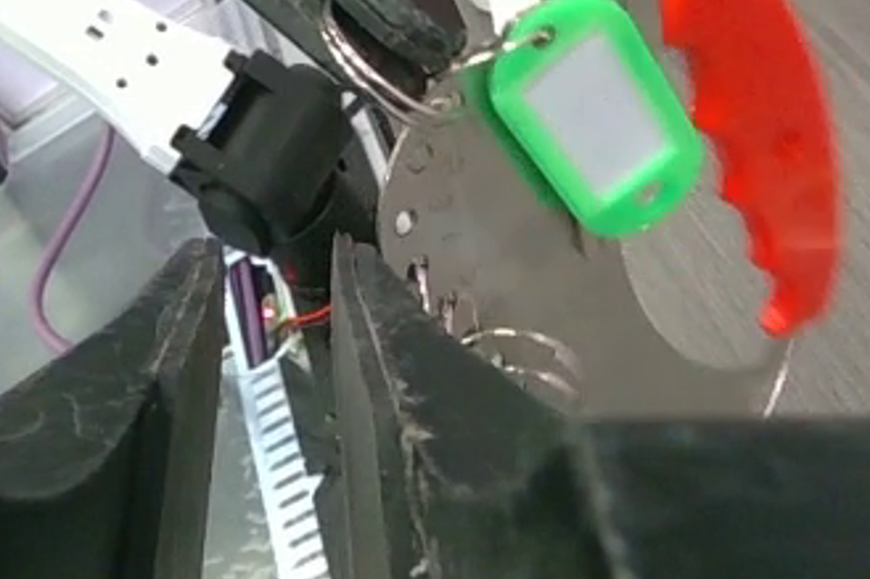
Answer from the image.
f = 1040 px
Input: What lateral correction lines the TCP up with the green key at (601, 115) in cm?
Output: Maybe 4.8 cm to the right.
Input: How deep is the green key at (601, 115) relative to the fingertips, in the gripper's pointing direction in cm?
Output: About 1.9 cm.
